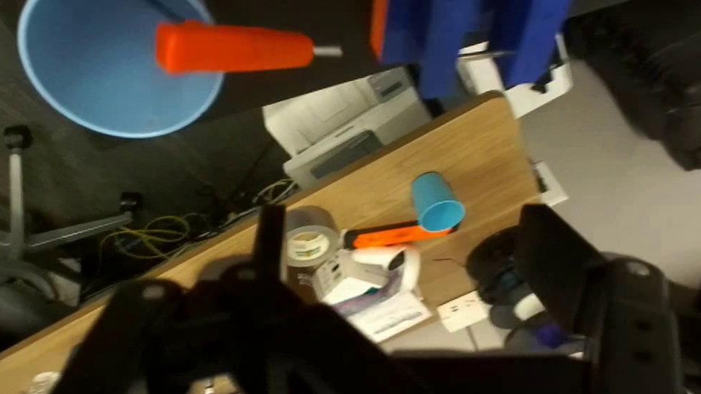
Estimate the distance that separates the small blue cup near (436, 203) and the wooden desk near (470, 143). -> about 4.6 inches
How far does the camera sit from the spot at pixel (392, 51)? -> about 14.9 inches
Any idea how far the spot at pixel (619, 161) is from the spot at pixel (529, 88)? -> about 14.7 inches
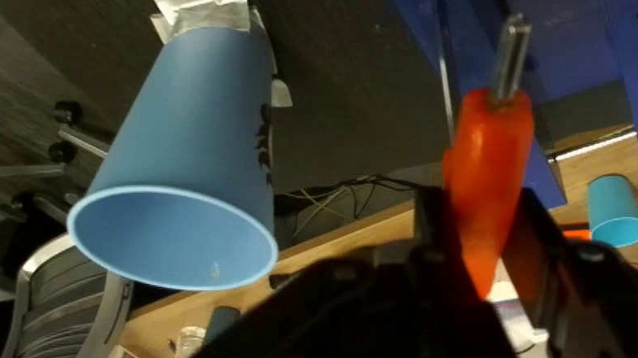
Estimate the distance that separates the orange handle near (491, 148) and the spot at pixel (128, 160). -> about 6.7 inches
How far does the camera sit from the orange handle near (491, 148)? -> about 5.2 inches
Any idea how far the spot at pixel (477, 71) is from the spot at pixel (107, 160)? -> about 6.4 inches
